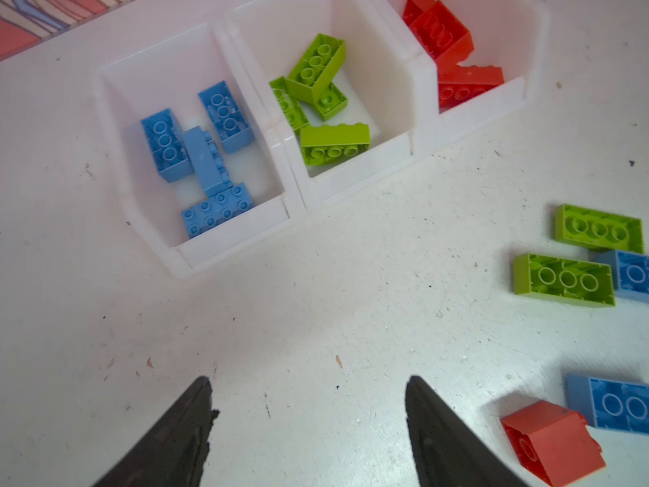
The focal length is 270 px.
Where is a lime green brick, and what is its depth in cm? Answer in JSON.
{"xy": [310, 78], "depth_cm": 26.3}
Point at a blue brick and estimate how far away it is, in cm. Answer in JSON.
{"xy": [623, 406], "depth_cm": 19.9}
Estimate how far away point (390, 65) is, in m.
0.227
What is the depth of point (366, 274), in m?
0.250
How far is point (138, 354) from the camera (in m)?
0.241
